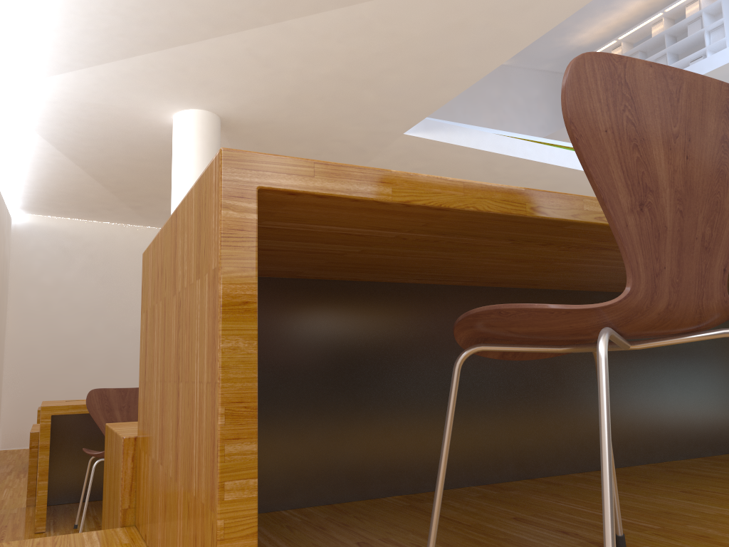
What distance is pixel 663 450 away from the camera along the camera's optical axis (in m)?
2.07

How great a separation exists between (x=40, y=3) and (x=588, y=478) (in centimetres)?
417

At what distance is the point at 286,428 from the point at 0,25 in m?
4.04

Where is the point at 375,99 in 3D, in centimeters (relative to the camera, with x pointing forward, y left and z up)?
(573, -10, 158)

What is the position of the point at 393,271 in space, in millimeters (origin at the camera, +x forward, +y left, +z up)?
(1531, -70, 4)

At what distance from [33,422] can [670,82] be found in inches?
373

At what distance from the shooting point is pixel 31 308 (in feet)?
28.8

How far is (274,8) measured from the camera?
4319 mm

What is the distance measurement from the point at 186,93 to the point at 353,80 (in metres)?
1.43

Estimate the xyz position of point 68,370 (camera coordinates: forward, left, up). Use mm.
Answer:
(8865, 4154, -1355)

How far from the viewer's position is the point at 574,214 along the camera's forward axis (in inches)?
41.6

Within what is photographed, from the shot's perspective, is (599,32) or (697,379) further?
(599,32)

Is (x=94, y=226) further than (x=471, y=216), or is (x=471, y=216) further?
(x=94, y=226)

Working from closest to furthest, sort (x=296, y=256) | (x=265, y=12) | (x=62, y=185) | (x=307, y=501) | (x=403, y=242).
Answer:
(x=403, y=242) < (x=296, y=256) < (x=307, y=501) < (x=265, y=12) < (x=62, y=185)

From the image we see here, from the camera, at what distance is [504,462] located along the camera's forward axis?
5.88 ft

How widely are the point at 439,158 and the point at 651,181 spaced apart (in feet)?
21.3

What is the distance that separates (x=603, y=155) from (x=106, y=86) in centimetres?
523

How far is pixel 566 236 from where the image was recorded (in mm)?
1171

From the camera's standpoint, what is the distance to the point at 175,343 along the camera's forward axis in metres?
1.03

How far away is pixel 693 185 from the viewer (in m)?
0.81

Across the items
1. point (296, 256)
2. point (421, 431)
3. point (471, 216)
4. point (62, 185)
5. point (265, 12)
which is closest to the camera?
point (471, 216)

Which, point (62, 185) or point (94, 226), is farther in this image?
point (94, 226)

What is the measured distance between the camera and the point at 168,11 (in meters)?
4.23
